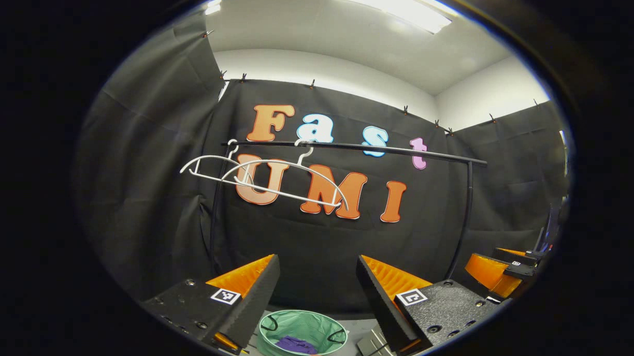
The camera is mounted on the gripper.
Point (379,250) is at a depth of 93.5 centimetres.
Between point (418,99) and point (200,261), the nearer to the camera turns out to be point (200,261).
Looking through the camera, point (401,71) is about 185.1 centimetres away.
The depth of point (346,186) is 96.2 centimetres.
